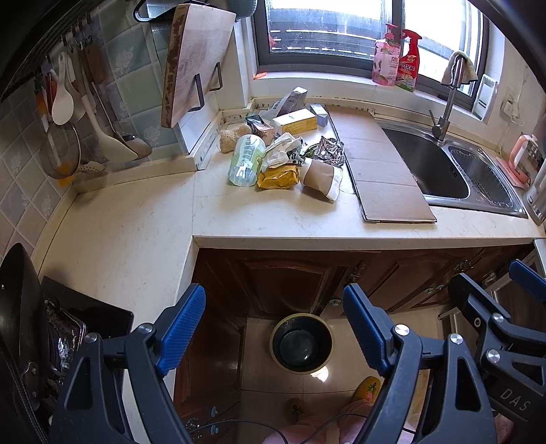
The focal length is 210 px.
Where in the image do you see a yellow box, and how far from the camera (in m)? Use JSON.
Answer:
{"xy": [295, 124], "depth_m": 0.506}

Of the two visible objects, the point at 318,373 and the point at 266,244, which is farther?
the point at 318,373

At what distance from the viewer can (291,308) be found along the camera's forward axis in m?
0.734

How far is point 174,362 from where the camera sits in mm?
69

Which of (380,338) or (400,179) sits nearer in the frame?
(380,338)

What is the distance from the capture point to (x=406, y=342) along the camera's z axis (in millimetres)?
62

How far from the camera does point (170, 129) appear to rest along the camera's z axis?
0.380 metres

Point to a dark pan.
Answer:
(17, 307)

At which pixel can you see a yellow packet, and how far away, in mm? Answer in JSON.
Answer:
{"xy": [278, 176], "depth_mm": 383}

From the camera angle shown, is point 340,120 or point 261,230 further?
point 340,120

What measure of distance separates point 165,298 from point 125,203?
0.966 feet

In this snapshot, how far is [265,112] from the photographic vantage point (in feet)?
1.911

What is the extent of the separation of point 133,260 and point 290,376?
84.1 cm

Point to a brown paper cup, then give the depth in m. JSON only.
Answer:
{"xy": [321, 176], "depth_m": 0.364}

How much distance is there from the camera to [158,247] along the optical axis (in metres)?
0.343

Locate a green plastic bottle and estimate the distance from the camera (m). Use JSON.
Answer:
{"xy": [246, 161], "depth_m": 0.377}

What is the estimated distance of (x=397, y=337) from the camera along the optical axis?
66 millimetres

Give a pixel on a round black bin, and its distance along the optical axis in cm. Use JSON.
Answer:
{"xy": [302, 343], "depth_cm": 87.5}

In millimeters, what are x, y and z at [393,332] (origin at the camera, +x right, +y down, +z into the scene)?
(50, 42, 69)

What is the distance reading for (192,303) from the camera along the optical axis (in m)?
0.100

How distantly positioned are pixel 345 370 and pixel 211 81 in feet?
3.954

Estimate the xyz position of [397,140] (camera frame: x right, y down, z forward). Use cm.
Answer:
(45.4, -33.0, 60.9)

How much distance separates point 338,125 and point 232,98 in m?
0.337
